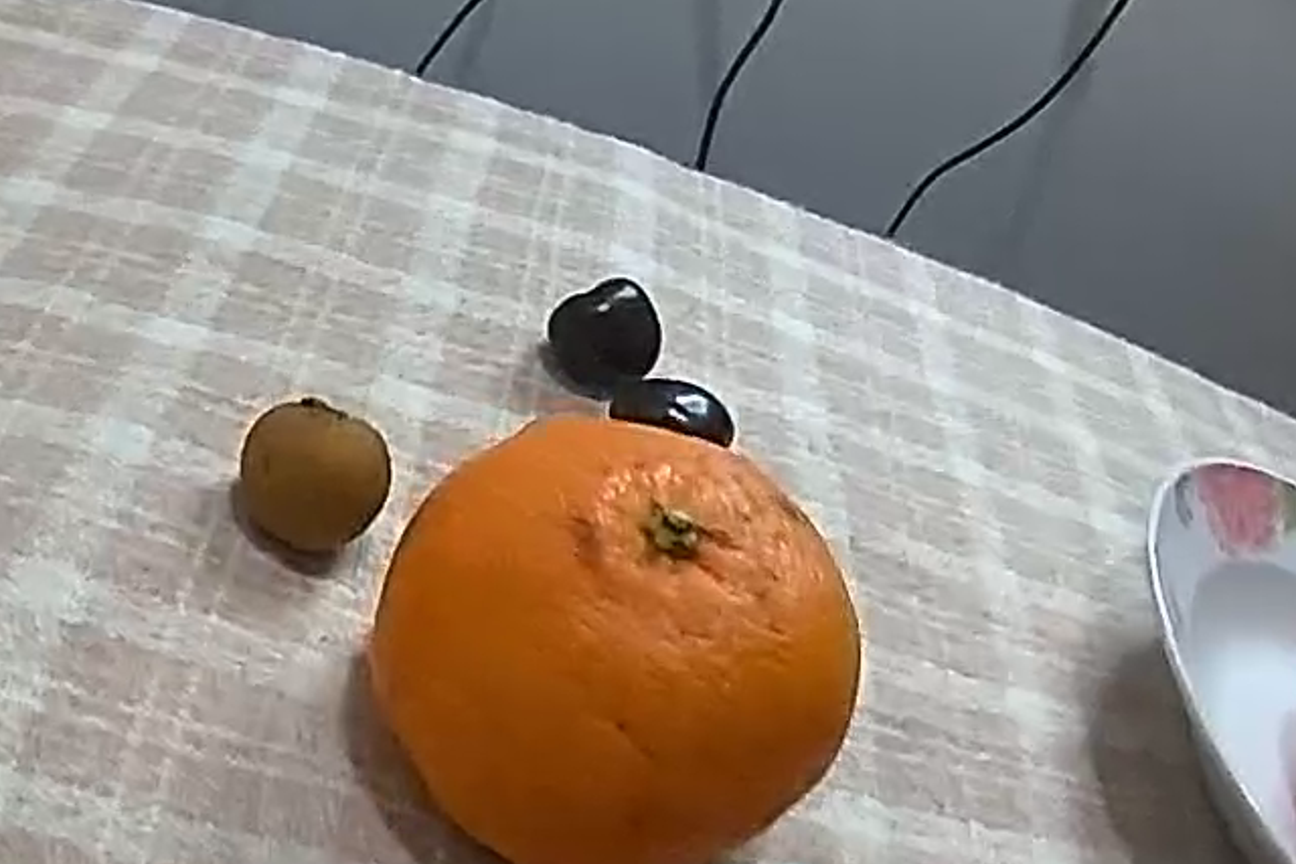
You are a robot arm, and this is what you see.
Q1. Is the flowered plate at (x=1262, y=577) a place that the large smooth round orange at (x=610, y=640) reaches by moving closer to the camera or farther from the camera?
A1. Farther

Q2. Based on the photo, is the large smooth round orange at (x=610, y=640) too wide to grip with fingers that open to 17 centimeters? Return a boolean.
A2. False

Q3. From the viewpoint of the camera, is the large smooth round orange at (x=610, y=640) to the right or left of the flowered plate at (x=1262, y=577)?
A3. Left

